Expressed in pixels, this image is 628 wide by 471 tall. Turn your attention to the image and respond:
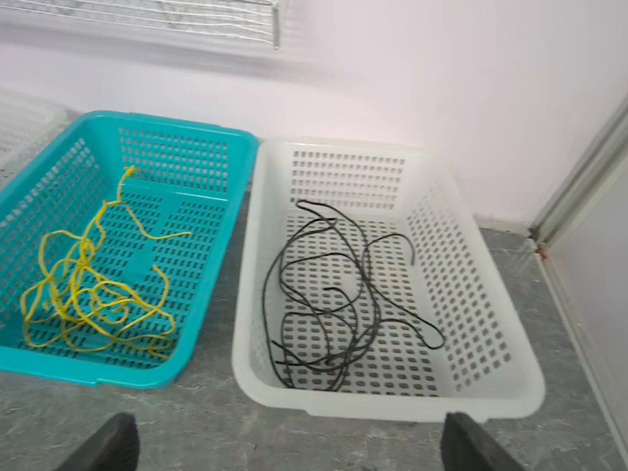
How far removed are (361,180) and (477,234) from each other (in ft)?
0.598

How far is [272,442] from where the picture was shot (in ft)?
1.145

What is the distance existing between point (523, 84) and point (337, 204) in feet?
0.936

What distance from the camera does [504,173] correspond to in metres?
0.577

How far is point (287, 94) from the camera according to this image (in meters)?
0.514

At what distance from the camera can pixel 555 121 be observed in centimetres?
51.8

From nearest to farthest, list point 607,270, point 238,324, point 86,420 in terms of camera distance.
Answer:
1. point 238,324
2. point 86,420
3. point 607,270

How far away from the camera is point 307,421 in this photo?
0.366 m

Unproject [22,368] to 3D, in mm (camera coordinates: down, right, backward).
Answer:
(96, -225, -261)

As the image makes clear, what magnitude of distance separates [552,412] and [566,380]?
4.8 centimetres

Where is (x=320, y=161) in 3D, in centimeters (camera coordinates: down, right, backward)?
(-10.1, 0.8, -52.1)

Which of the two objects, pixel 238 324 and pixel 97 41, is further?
pixel 97 41

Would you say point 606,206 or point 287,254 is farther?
point 606,206

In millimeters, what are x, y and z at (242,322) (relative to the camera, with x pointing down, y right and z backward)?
(71, -63, -311)

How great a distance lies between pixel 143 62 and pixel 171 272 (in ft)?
0.938

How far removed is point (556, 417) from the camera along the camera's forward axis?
40.6 centimetres

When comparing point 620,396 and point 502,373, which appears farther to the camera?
point 620,396

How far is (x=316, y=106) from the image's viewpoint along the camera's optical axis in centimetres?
52.2

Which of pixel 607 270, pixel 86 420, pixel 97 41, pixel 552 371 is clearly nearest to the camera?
pixel 86 420

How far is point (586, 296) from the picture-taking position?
1.782ft

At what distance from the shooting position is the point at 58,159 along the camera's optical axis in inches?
17.22

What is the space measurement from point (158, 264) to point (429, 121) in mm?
423

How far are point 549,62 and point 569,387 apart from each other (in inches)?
14.40
